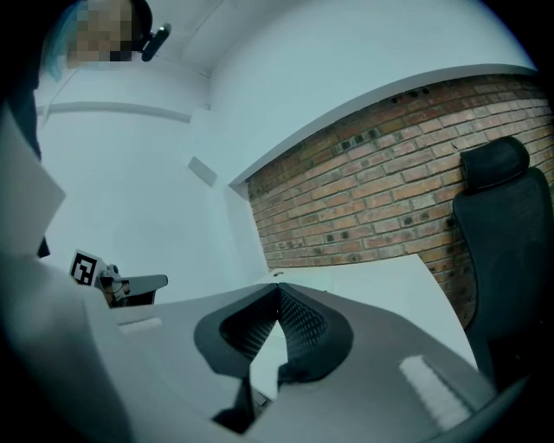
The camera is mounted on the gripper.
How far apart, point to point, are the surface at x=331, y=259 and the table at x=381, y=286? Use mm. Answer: 293
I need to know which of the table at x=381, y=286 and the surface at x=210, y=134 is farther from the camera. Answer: surface at x=210, y=134
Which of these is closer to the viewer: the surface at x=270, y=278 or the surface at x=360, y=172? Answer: surface at x=360, y=172
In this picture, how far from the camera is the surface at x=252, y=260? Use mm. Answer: 867
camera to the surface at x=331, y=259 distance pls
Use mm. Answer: 634
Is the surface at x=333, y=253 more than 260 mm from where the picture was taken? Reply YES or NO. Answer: YES
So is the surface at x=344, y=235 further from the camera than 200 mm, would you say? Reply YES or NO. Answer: YES
